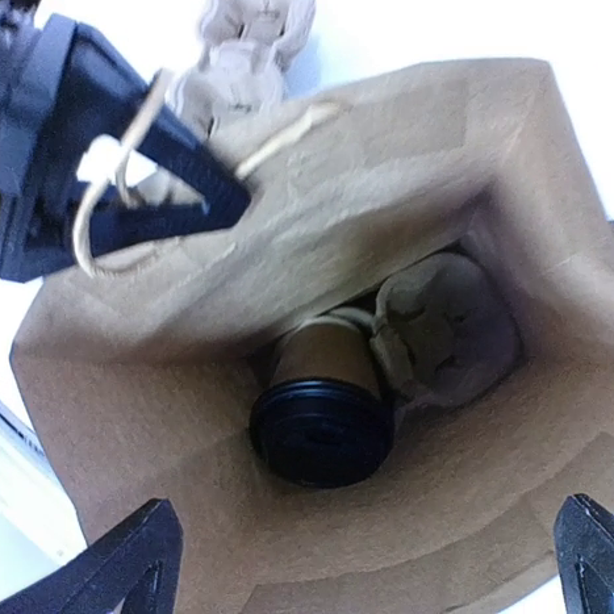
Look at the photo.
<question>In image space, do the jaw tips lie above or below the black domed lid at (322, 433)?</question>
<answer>below</answer>
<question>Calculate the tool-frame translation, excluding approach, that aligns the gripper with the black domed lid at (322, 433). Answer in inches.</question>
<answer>1.0 in to the left, 3.7 in down</answer>
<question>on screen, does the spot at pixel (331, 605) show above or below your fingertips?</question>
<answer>below</answer>
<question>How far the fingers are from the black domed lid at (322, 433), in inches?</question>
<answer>6.5 in</answer>
